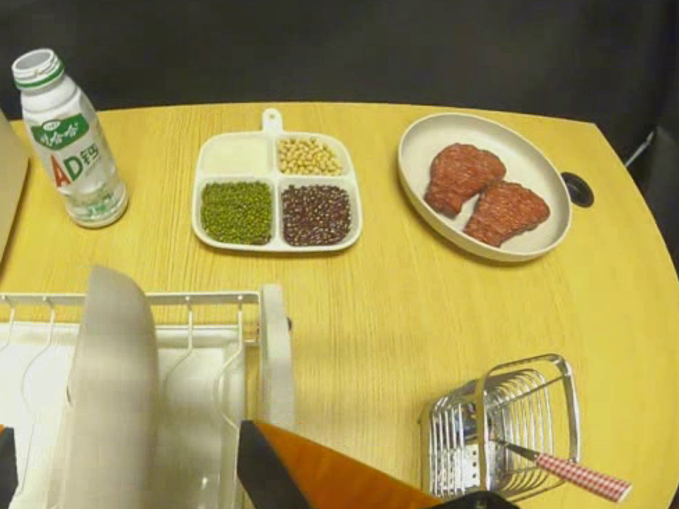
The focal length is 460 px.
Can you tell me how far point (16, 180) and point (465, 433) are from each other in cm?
46.6

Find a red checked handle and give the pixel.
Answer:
(573,474)

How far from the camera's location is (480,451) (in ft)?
0.747

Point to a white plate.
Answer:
[105, 444]

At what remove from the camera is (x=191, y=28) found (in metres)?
0.462

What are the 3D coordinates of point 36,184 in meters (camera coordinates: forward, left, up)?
(0.400, 0.314, 0.090)

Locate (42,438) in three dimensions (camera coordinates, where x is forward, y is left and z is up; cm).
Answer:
(24.6, 19.4, -15.6)

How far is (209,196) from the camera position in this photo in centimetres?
40.4

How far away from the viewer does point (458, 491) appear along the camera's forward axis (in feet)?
0.811

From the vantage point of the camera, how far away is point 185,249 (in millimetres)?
382

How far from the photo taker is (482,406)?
0.239 metres

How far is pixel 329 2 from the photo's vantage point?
1.564 feet

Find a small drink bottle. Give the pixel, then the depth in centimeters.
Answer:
(71, 141), 28.9 centimeters

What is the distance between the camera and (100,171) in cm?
33.0

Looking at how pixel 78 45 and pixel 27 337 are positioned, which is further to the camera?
pixel 78 45

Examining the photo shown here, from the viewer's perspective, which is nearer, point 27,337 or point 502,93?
point 27,337

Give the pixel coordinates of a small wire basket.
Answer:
(504, 423)

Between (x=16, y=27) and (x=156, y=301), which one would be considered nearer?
(x=156, y=301)

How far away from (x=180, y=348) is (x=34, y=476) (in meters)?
0.155

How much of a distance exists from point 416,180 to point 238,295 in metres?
0.265
